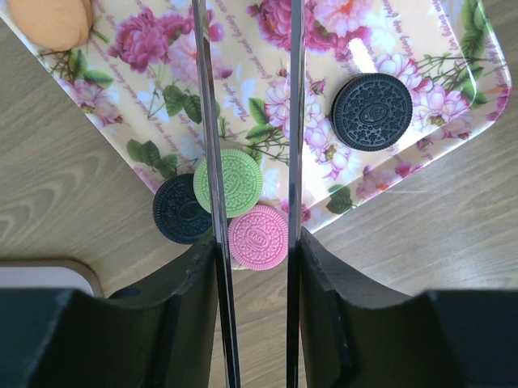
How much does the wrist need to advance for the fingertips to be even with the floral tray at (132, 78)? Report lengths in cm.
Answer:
9.9
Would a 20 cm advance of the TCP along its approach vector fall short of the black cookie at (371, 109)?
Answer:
No.
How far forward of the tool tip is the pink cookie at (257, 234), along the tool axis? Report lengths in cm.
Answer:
3.6
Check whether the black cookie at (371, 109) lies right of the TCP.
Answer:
Yes.
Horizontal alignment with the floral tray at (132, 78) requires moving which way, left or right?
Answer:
left
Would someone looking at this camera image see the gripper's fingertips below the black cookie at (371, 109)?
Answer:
Yes.
